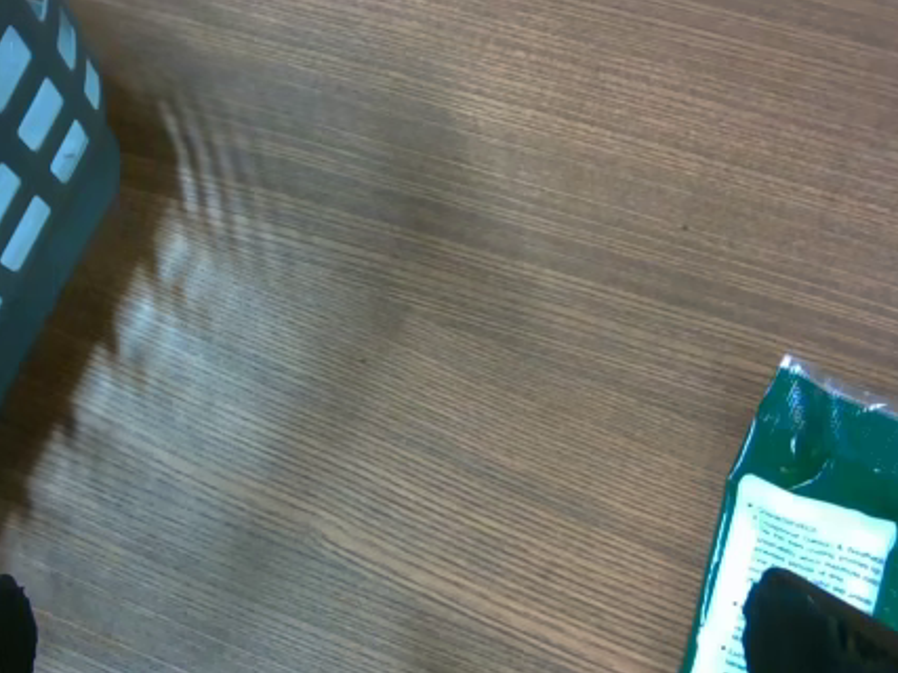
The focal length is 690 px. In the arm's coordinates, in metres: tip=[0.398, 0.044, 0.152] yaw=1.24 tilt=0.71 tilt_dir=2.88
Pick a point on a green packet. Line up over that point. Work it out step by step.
Green packet: pixel (882, 503)
Spot straight below the gripper: (417, 573)
Gap right in the image ≈ 0.162 m
Gap up in the image ≈ 0.025 m
Image right, in the arm's axes = (cos(yaw), sin(yaw)) = (cos(1.24), sin(1.24)) = (0.325, 0.946)
Image up, in the arm's axes = (-sin(yaw), cos(yaw)) = (-0.946, 0.325)
Move = gap right * image right + gap up * image up = 0.162 * (0.325, 0.946) + 0.025 * (-0.946, 0.325) = (0.029, 0.161) m
New position = tip + move = (0.398, 0.044) + (0.029, 0.161) = (0.427, 0.205) m
Distance to move = sqrt(0.029^2 + 0.161^2) = 0.164 m
Lined up to begin with (within 0.02 m)? 0.164 >= 0.02, so no
